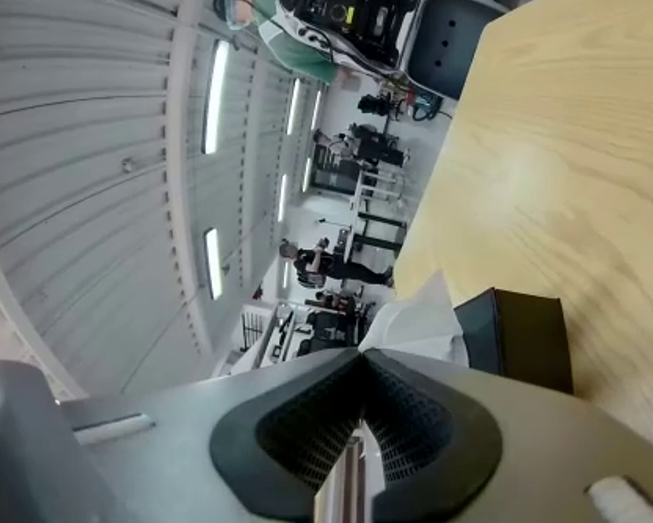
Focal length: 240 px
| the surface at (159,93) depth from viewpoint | 173 cm |
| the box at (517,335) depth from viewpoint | 12 cm |
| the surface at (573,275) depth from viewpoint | 12 cm |
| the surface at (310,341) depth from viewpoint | 383 cm |
